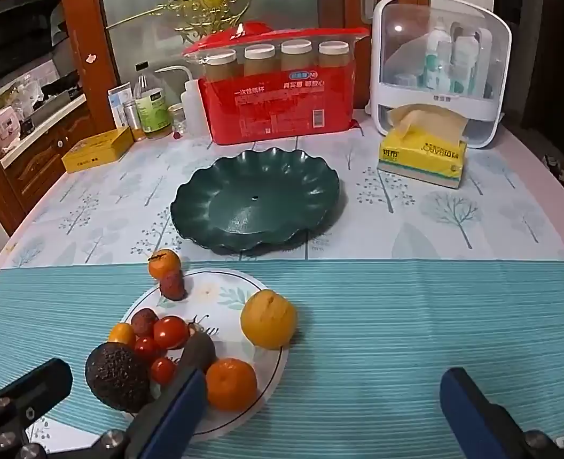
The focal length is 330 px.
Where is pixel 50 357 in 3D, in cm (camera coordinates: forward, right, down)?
(31.3, -30.0, 14.2)

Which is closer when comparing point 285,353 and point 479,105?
point 285,353

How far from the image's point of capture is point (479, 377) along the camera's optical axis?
0.237 m

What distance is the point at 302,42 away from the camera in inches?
20.81

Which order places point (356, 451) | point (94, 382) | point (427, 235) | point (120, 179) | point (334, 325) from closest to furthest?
point (356, 451)
point (94, 382)
point (334, 325)
point (427, 235)
point (120, 179)

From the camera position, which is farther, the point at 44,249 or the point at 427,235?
the point at 44,249

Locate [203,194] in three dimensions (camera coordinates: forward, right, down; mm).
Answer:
(497, -122, -55)

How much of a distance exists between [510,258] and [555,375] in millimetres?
166

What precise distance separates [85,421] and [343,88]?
2.106 ft

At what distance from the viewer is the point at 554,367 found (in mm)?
222

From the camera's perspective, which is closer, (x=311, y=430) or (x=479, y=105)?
(x=311, y=430)

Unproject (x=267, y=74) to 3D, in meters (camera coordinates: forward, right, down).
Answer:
(0.540, -0.033, -0.280)

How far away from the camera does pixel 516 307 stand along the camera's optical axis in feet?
0.938

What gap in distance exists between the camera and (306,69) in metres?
0.540

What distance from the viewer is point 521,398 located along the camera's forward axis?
0.210 meters

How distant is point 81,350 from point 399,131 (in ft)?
1.782

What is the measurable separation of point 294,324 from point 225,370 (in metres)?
0.074

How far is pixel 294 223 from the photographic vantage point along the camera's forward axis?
418 mm

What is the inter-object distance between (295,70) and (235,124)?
0.155 metres

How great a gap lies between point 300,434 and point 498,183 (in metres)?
0.498

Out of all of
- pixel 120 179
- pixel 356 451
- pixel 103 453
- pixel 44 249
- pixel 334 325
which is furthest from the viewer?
pixel 120 179

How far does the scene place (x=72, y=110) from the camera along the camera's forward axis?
5.026 feet

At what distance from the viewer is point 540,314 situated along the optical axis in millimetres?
272
